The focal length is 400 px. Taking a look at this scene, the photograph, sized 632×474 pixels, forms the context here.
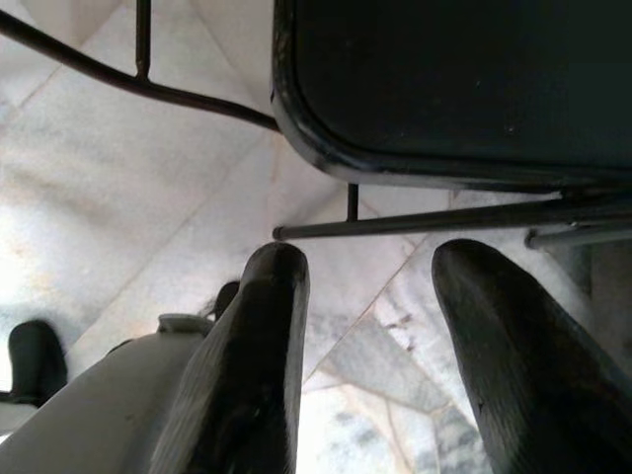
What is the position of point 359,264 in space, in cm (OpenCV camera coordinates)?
(7.1, 5.1, 67.8)

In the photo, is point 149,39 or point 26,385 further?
point 26,385

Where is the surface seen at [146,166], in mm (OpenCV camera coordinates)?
(-279, -110, 648)

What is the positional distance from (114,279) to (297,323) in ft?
2.142

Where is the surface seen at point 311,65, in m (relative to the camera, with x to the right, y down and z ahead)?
(-0.004, -0.112, 0.265)

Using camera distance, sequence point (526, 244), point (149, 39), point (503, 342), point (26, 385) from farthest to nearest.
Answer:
1. point (526, 244)
2. point (26, 385)
3. point (149, 39)
4. point (503, 342)

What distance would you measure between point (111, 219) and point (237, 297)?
0.651 m

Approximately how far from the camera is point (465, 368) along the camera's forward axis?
8.5cm

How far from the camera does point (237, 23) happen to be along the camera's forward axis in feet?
2.173

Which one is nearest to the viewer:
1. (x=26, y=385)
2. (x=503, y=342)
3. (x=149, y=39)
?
(x=503, y=342)

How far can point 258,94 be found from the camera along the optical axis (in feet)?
2.180

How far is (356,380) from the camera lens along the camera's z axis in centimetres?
67.6

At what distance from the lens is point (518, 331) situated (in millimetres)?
65

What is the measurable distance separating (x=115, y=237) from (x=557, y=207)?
61.2cm

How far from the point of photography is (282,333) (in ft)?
0.216

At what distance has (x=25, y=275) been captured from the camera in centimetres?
63.3

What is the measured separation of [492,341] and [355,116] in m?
0.217

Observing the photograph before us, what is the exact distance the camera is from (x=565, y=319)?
0.067 metres

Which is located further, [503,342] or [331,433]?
[331,433]

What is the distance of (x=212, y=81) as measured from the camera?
0.660 meters

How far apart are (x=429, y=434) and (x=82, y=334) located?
59.7 centimetres

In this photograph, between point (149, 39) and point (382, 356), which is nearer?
point (149, 39)

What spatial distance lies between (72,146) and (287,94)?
53.8 cm
